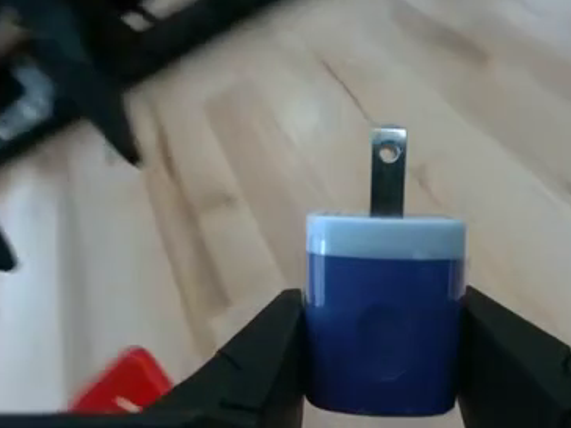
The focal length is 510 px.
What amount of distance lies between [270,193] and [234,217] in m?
0.025

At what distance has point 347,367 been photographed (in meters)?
0.080

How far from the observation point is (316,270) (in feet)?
0.269

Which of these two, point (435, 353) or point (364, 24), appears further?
point (364, 24)

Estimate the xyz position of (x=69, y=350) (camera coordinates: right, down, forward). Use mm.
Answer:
(-119, 76, 293)

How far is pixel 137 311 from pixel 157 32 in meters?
0.276

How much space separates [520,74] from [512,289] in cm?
14.1

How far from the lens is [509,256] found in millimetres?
215

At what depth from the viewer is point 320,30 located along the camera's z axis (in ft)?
1.304

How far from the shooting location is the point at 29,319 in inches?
12.83

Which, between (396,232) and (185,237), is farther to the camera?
(185,237)

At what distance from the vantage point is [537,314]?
0.636 ft

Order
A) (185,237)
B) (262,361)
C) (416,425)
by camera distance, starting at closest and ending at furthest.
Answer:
(262,361) → (416,425) → (185,237)

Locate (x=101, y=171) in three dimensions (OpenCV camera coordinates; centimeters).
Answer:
(-13.8, -3.2, 39.9)

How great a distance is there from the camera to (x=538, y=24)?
0.301 metres

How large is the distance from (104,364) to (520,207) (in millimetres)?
225

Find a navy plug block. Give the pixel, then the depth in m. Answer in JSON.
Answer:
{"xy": [385, 315], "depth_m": 0.080}

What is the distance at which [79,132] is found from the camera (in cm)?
45.3
